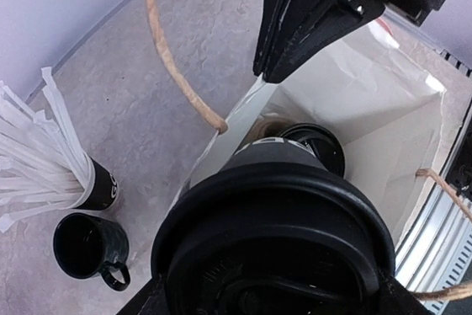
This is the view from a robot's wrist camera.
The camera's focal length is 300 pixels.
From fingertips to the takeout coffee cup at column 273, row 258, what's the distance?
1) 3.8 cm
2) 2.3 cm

2) 2.3 cm

